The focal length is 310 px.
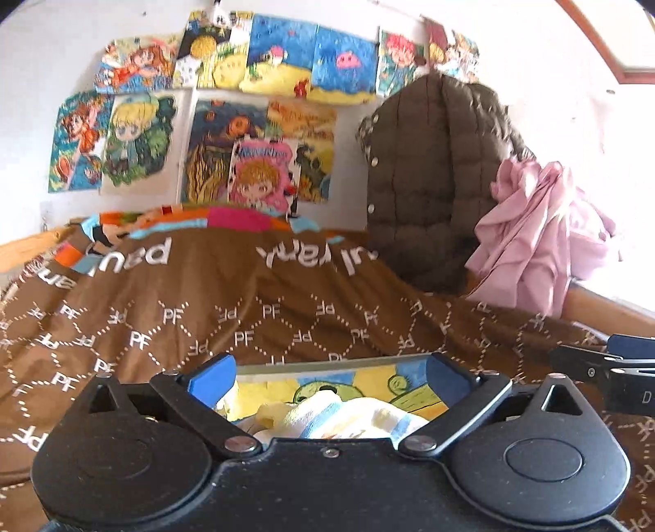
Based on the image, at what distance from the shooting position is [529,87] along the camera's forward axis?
132.1 cm

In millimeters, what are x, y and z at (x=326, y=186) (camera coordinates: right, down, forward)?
(-17, -351, 1088)

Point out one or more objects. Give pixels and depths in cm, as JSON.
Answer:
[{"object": "pink garment", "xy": [540, 229], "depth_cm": 48.4}, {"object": "shallow box", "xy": [328, 364], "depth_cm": 45.3}, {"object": "brown blanket", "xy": [246, 319], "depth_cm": 50.5}, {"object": "brown quilted jacket", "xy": [430, 184], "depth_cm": 75.1}, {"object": "striped towel", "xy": [348, 418], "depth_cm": 25.8}]

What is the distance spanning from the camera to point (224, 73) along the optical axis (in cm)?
84.4

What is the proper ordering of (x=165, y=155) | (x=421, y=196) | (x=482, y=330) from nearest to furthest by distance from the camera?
(x=482, y=330) → (x=421, y=196) → (x=165, y=155)

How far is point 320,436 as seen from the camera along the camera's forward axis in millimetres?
238

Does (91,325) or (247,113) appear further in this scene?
(247,113)

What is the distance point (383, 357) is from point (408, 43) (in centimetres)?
133.4

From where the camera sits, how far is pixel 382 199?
84.3 cm

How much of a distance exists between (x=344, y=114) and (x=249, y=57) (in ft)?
1.39

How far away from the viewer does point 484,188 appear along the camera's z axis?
63.1 centimetres

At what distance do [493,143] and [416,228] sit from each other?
31.3 cm

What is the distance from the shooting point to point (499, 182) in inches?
22.58

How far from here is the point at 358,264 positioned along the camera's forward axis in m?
0.63

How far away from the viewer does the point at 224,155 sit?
36.74 inches

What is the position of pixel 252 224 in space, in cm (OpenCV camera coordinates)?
(-17.9, -13.1, 67.4)

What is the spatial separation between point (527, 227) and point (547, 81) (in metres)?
1.92

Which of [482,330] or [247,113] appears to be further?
[247,113]
